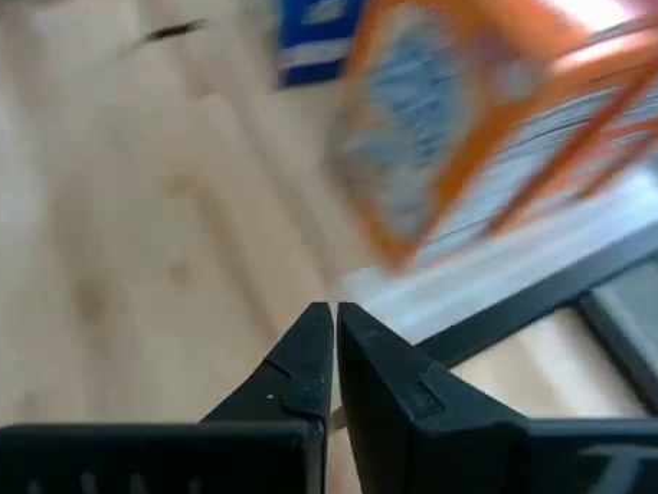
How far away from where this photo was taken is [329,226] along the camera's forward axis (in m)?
0.222

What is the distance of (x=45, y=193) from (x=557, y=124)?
1.218 ft

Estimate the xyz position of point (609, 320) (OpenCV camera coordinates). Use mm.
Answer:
(221, 58, 382)

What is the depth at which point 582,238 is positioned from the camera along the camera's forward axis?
0.795 feet

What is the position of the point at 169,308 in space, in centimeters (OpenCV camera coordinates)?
(-11.8, 4.6, 33.9)

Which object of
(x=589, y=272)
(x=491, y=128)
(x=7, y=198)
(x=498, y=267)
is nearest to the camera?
(x=491, y=128)

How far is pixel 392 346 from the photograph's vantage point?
0.268 ft

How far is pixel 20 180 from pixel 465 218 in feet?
1.177

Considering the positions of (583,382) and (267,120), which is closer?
(267,120)

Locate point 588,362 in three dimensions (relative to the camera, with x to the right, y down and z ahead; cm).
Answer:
(20.1, 9.0, 37.4)

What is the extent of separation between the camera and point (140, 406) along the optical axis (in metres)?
0.305

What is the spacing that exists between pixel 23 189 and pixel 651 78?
407mm

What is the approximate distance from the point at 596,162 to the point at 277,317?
0.230m

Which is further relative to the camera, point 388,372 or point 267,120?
point 267,120

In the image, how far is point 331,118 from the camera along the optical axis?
0.254 meters

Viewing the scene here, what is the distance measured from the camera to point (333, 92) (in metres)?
0.263

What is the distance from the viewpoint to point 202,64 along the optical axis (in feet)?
1.502

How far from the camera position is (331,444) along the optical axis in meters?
0.315

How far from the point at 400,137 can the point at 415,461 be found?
0.132m

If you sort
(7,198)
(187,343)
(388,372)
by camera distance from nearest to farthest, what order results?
(388,372), (187,343), (7,198)

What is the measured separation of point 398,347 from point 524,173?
0.363 feet

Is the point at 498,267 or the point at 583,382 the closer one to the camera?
the point at 498,267

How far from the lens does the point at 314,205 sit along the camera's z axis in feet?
0.743
